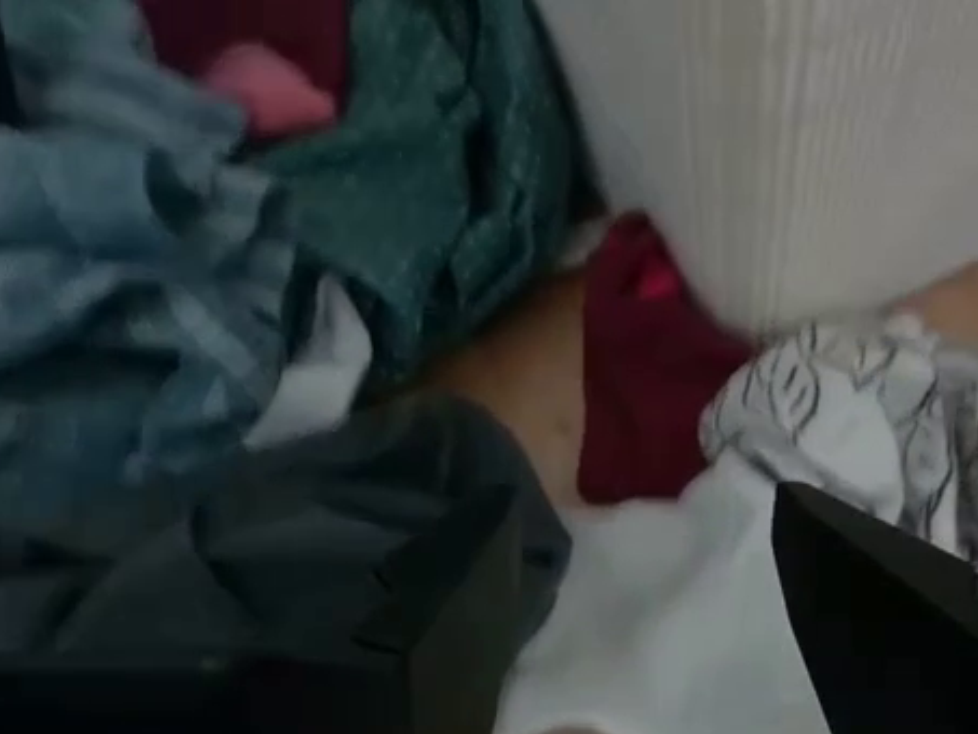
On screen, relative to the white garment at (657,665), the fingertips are higher.
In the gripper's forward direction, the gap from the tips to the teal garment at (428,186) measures 17.0 centimeters.
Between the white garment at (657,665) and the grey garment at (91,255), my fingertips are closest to the white garment.
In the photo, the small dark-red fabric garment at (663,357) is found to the right of the gripper.
